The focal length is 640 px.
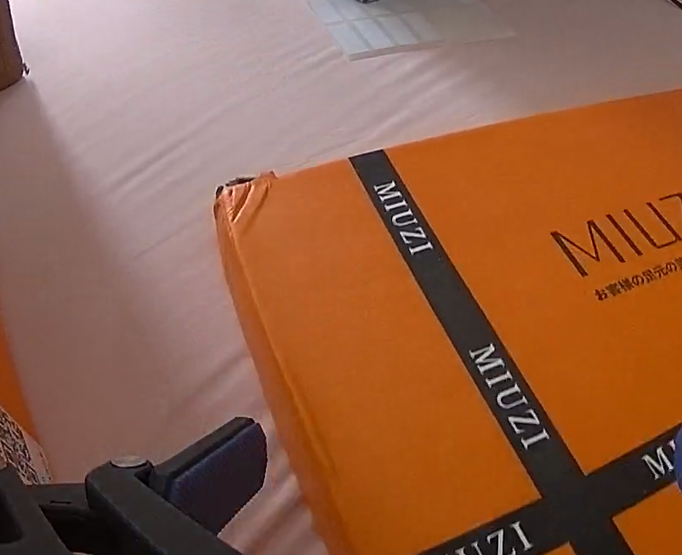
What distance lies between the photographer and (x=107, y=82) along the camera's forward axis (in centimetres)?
34.2

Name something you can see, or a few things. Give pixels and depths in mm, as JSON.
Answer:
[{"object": "orange MIUZI box lid", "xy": [586, 306], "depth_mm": 205}, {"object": "tabletop", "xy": [144, 59], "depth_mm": 359}]

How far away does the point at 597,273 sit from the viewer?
213 mm

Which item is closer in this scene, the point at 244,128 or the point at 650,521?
the point at 650,521

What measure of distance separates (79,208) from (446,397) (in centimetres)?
19.1

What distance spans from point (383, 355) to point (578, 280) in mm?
75

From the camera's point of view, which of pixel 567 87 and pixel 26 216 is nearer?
pixel 26 216

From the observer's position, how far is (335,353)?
195 mm

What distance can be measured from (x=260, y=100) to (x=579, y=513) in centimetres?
26.0

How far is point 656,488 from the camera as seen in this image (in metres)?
0.164

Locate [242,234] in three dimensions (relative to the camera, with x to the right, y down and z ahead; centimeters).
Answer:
(-3.5, -1.5, 22.6)

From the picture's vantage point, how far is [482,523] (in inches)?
6.34

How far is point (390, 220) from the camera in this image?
22.8cm

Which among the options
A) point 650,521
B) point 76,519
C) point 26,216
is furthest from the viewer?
point 26,216

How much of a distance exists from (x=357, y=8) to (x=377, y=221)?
0.781ft

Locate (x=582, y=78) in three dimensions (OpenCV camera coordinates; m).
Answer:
(0.148, -0.126, 0.366)

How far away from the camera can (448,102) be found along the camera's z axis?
33.7 cm

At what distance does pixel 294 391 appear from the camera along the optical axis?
0.188m
